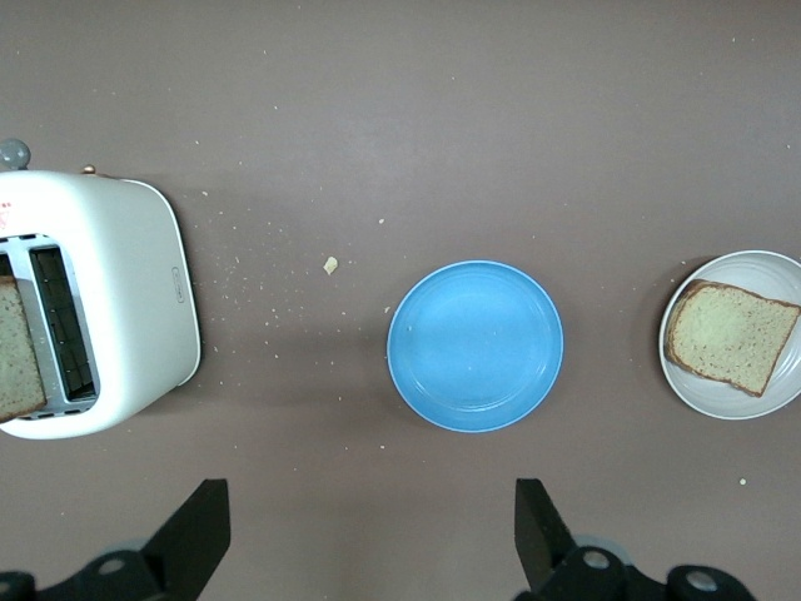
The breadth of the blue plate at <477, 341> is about 19.7cm.
